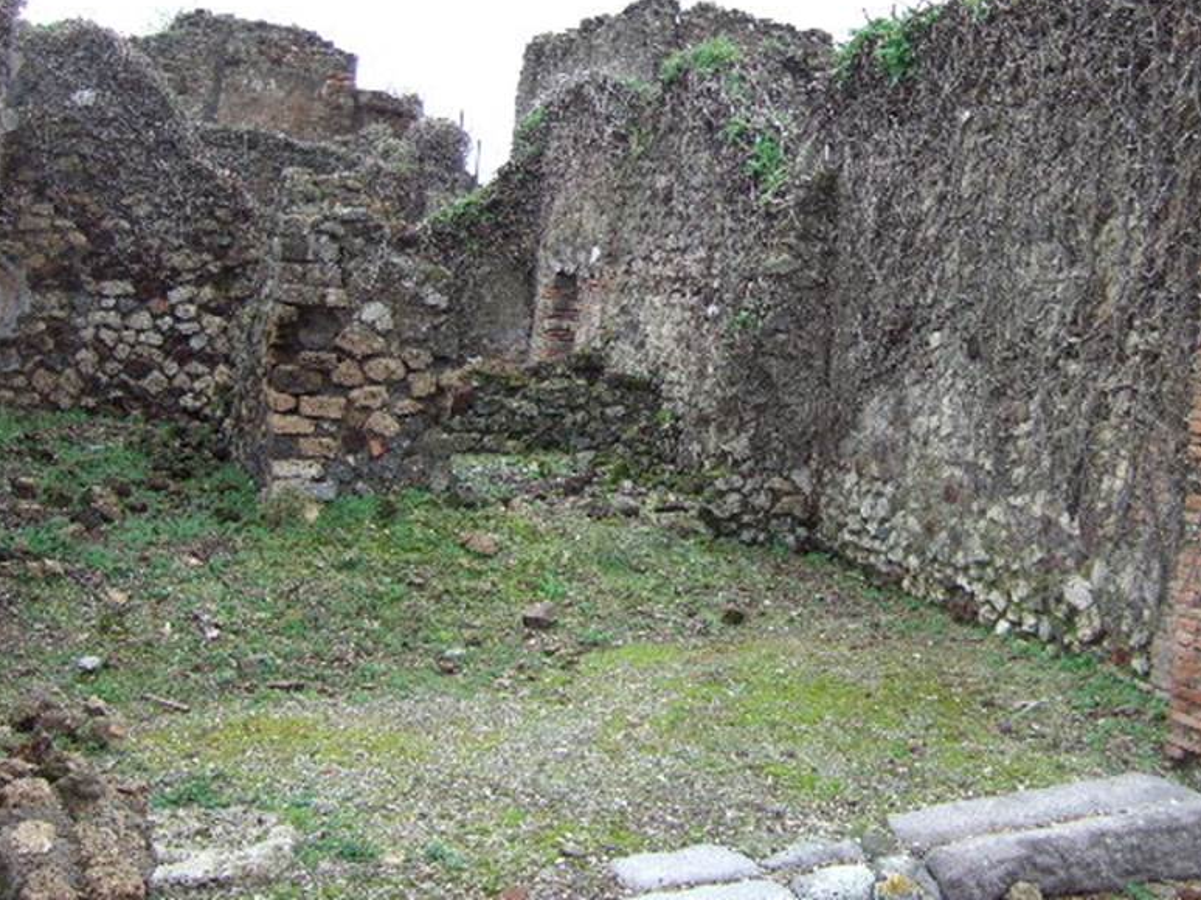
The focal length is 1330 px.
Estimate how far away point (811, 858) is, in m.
4.621
